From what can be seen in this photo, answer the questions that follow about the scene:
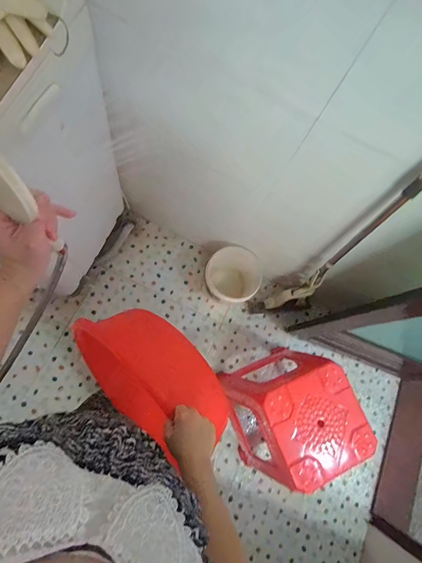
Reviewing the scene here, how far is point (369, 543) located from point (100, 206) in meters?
1.737

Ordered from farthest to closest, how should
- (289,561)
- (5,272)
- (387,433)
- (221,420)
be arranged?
(387,433) → (289,561) → (221,420) → (5,272)

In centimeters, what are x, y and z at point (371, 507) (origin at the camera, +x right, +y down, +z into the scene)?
(67.2, 95.0, 124.7)

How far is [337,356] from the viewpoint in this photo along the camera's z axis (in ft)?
4.561

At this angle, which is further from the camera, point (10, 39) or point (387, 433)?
point (387, 433)

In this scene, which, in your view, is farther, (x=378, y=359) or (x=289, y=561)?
(x=378, y=359)

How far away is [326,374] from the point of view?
2.881ft

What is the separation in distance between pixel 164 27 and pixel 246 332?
1098 mm

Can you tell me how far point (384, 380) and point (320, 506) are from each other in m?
0.624

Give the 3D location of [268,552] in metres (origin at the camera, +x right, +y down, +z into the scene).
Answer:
(0.221, 1.033, 1.133)

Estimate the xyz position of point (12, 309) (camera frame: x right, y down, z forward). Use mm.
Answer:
(-234, 33, 350)

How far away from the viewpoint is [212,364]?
1310 mm

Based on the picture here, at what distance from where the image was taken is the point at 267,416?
2.663ft

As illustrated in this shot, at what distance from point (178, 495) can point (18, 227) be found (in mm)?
321

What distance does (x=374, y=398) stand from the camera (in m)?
1.385

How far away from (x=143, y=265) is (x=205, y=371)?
75.3 centimetres

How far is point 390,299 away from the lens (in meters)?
0.791

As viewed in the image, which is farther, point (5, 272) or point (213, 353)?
point (213, 353)

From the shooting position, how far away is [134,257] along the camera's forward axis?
1.370m

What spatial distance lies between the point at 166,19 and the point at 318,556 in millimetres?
1792

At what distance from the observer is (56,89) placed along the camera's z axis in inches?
22.54

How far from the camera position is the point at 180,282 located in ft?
4.517

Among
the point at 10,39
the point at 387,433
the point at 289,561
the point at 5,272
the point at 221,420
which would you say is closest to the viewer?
the point at 5,272
